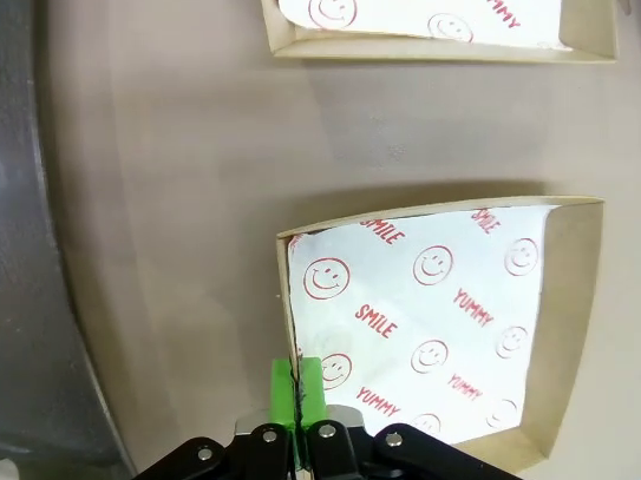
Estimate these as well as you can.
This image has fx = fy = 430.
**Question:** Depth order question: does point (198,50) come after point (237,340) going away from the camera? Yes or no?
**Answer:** no

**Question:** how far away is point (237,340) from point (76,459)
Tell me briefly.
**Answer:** roughly 13.3 cm

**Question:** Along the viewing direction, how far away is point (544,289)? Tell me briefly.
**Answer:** Roughly 17.7 cm.

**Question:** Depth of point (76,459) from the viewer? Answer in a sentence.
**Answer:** I'd estimate 19.4 cm.

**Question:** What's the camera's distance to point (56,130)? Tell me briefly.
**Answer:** Estimated at 14.7 cm.

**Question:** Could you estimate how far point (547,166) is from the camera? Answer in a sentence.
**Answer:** I'd estimate 16.8 cm.

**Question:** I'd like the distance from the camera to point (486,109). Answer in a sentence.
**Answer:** Point (486,109) sits about 15.9 cm away.

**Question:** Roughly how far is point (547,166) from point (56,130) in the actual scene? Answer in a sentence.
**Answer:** It's about 20.8 cm.

